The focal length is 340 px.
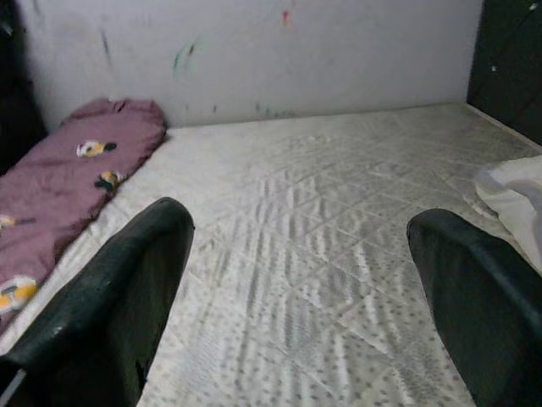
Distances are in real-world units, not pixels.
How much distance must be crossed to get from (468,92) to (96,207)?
1364 mm

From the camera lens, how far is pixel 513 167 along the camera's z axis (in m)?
0.684

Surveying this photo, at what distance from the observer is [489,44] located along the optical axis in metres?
1.183

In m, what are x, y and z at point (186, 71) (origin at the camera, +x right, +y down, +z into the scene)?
(-0.345, -0.523, 1.402)

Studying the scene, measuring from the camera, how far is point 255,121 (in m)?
1.455

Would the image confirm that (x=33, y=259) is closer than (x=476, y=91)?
Yes

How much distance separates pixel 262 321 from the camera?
1.796ft

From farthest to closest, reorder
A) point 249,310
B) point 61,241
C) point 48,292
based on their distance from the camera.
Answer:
point 61,241, point 48,292, point 249,310

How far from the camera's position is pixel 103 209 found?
0.935 metres

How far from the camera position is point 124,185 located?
1.053m

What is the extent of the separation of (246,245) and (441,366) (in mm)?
405

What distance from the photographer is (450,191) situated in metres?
0.830

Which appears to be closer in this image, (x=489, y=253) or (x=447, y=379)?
(x=489, y=253)

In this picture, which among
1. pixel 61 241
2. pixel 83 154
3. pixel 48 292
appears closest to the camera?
pixel 48 292

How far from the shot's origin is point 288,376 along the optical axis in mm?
465

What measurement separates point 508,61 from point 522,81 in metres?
0.101

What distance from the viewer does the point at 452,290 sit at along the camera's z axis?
83 millimetres

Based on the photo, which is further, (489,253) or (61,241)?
(61,241)

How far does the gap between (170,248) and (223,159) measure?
3.501 ft

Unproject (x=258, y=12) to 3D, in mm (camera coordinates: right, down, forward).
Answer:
(-48, -698, 1282)

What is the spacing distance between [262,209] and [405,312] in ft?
1.346

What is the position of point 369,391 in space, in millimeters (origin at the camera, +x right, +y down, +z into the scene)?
(123, 240, 436)
